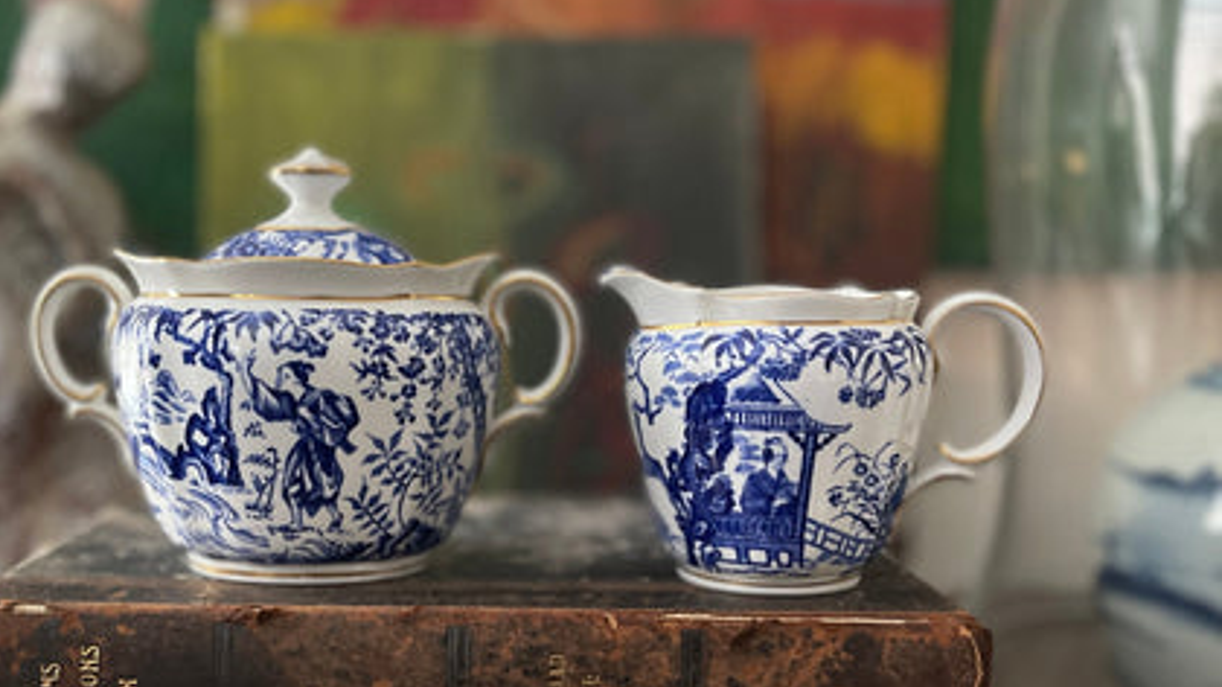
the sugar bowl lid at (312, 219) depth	48.0 centimetres
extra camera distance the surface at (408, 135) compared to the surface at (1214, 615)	18.3 centimetres
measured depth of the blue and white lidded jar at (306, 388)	44.2 centimetres
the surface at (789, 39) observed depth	71.1 centimetres
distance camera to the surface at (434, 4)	70.8 centimetres
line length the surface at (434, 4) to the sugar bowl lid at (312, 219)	25.8 centimetres
